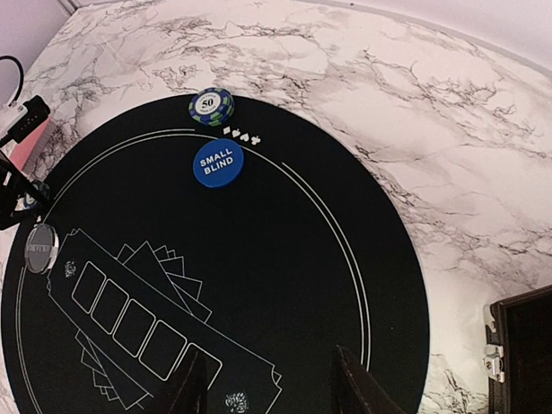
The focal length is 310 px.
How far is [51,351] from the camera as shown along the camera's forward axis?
25.1 cm

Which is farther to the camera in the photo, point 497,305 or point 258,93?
point 258,93

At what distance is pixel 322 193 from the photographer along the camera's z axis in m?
0.250

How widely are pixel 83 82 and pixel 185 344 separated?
1.318 feet

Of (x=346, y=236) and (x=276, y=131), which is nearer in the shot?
(x=346, y=236)

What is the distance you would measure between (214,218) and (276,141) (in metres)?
0.087

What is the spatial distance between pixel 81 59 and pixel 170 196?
0.355 meters

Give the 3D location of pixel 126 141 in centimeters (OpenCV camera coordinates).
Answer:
(-16.7, -7.4, 31.4)

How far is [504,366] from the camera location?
0.500ft

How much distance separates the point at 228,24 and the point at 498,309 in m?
0.413

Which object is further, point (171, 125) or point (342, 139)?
point (171, 125)

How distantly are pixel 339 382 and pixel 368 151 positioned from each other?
0.210 m

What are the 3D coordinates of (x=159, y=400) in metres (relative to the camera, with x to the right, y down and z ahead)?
(-0.028, 0.048, 0.062)

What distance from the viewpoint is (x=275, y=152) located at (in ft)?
0.885

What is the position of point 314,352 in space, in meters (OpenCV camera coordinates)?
(0.029, 0.107, 0.211)

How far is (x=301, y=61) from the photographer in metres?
0.303

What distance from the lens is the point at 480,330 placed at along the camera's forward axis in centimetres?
19.2

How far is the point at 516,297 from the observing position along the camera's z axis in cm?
16.6

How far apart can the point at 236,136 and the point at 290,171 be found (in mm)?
65

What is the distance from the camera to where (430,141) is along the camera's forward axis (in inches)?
9.76

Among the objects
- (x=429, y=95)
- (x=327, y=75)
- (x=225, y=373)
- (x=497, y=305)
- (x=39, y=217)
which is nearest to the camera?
(x=497, y=305)

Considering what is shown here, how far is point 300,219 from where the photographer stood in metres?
0.246

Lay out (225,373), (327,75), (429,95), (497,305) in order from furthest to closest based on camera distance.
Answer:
1. (327,75)
2. (429,95)
3. (225,373)
4. (497,305)
